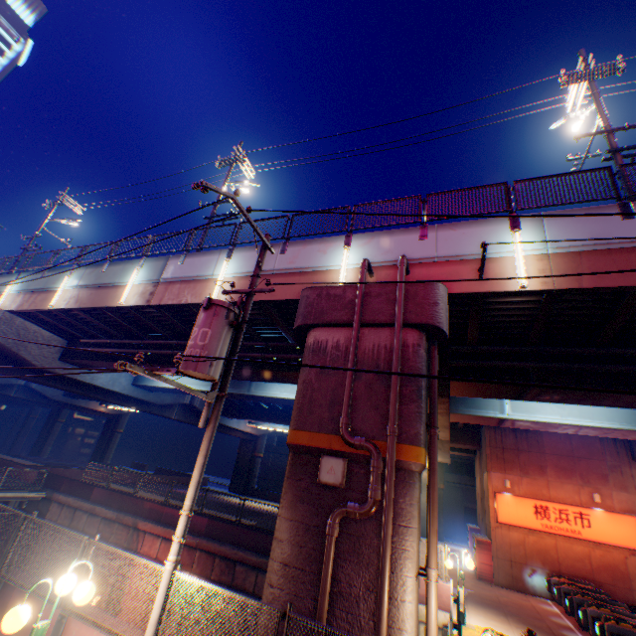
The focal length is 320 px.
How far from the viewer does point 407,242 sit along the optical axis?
10203 millimetres

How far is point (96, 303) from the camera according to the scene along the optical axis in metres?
14.7

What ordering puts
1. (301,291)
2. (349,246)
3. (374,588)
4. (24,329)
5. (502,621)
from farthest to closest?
(24,329)
(502,621)
(349,246)
(301,291)
(374,588)

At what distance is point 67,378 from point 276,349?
16055 millimetres

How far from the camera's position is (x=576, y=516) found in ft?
58.4

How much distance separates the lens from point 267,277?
1170cm

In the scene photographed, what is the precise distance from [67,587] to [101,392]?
856 inches

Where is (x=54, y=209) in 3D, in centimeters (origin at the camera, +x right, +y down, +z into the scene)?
(-1925, -794, 2320)

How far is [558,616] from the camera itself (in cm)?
1423

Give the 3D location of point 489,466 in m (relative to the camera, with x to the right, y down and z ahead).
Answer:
(10.99, 9.53, 20.39)

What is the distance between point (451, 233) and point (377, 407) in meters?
5.94

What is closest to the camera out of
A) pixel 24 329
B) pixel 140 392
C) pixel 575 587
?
pixel 575 587

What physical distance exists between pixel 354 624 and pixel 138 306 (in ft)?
42.8

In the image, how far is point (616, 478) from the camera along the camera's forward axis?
1811 centimetres

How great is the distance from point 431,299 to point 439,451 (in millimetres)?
19923

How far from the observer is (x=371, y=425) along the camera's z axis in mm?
7320

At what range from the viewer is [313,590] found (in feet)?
20.7

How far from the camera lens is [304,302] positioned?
31.4 feet

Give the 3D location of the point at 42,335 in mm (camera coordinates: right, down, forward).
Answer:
(-16165, 1019, 18641)

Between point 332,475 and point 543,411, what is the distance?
40.3ft

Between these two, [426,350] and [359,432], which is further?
[426,350]

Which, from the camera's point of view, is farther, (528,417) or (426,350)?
(528,417)

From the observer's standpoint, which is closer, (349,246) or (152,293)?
(349,246)
